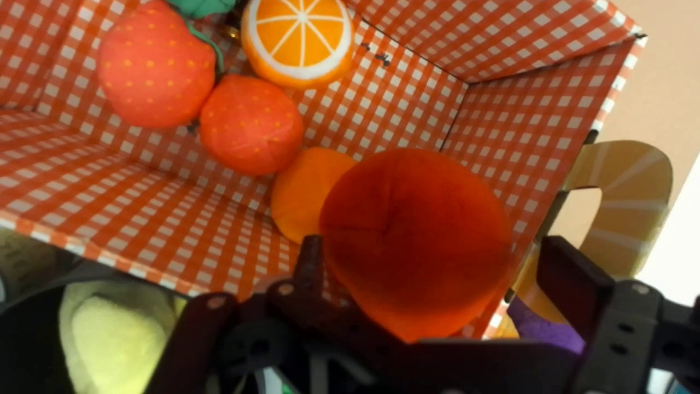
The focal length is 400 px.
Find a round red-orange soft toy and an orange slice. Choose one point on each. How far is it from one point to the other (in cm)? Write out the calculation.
Round red-orange soft toy: at (251, 132), depth: about 18.1 cm
Orange slice: at (295, 30), depth: about 18.5 cm
Offset in the image plane: about 5.1 cm
Depth offset = 18.5 - 18.1 = 0.4 cm
Distance = sqrt(offset in the image plane^2 + depth offset^2) = sqrt(5.1^2 + 0.4^2) = 5.1 cm
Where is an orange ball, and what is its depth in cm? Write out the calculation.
Location: (304, 181)
Edge pixels: (282, 233), (327, 148)
Apparent size = sqrt((327 - 282)^2 + (233 - 148)^2) = 96 px
Physical size: about 5.0 cm
Distance = focal length * physical size / apparent size = 400 * 5.0 / 96 = 20.8 cm
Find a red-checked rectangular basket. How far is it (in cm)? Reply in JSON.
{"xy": [492, 92], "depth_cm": 23.3}
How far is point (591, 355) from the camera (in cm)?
8.0
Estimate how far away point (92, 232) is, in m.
0.136
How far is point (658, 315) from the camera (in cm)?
10.4
